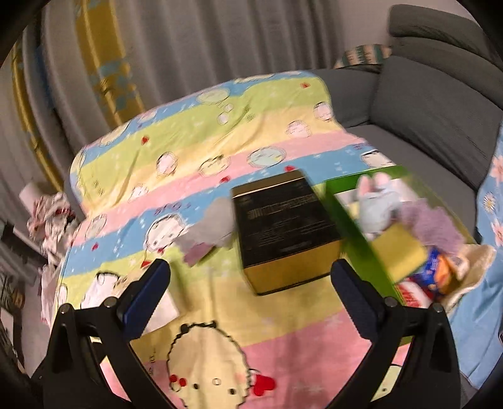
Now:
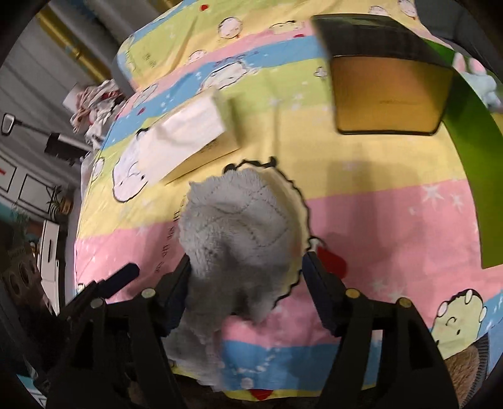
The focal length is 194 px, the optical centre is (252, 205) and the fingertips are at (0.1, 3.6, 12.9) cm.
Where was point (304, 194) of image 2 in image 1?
[239, 344]
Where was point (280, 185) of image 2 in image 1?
[222, 340]
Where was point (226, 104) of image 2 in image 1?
[170, 267]
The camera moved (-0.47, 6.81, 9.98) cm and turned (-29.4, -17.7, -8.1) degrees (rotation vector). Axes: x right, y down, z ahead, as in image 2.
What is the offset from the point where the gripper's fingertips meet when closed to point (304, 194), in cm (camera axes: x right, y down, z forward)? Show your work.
Match in image 1: (239, 344)
Lens distortion: too large to triangulate
Depth by eye ≈ 16.4 cm
Right of the camera = (x - centre x) × depth / focal length = (304 - 252) × 16.4 / 194 = 4.4 cm
Down from the camera = (y - centre y) × depth / focal length = (194 - 205) × 16.4 / 194 = -0.9 cm
From the fingertips = (right, down, depth) - fingertips = (4.4, -0.9, 16.4) - (0.1, 3.6, 12.9) = (4.3, -4.5, 3.5) cm
Between the fingers? no
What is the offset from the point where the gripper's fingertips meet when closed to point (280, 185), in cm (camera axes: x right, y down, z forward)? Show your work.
Match in image 1: (222, 340)
Lens distortion: too large to triangulate
Depth by eye ≈ 17.5 cm
Right of the camera = (x - centre x) × depth / focal length = (280 - 252) × 17.5 / 194 = 2.5 cm
Down from the camera = (y - centre y) × depth / focal length = (185 - 205) × 17.5 / 194 = -1.8 cm
From the fingertips = (right, down, depth) - fingertips = (2.5, -1.8, 17.5) - (0.1, 3.6, 12.9) = (2.4, -5.4, 4.6) cm
Between the fingers? no
